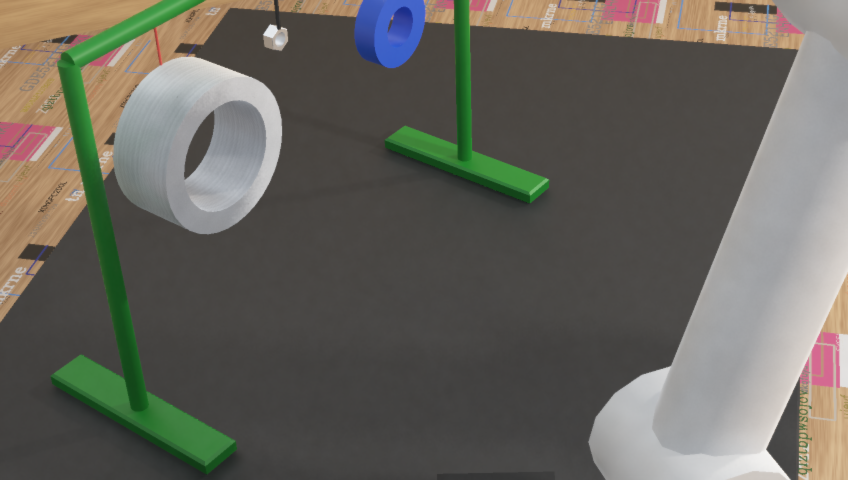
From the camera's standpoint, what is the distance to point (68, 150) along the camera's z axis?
8.712 ft

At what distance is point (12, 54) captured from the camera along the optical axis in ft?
9.761

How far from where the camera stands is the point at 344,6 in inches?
122.15

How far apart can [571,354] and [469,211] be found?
0.203 metres

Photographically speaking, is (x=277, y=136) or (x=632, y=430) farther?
(x=277, y=136)

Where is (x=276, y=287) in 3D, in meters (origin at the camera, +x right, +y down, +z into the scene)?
(-0.119, 0.038, 1.127)

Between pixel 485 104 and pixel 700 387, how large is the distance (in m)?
0.651

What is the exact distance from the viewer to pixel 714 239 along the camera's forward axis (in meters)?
1.159

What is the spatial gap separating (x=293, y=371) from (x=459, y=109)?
0.987 ft

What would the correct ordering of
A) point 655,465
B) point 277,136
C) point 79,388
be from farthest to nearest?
point 79,388 > point 277,136 > point 655,465

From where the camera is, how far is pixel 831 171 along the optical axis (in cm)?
66.3

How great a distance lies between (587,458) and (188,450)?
274 millimetres

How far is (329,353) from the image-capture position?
1059mm

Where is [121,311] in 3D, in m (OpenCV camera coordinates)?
(-0.204, 0.048, 0.944)

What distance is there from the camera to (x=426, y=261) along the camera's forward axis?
114.8 centimetres

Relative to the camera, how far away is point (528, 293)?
110.9cm

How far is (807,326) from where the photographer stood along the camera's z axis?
710 millimetres

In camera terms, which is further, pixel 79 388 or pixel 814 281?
pixel 79 388

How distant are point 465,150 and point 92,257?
13.16 inches

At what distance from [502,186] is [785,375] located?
519 mm

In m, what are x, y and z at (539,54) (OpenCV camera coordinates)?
(0.117, -0.189, 1.424)

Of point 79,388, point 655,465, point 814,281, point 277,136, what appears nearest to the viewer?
point 814,281
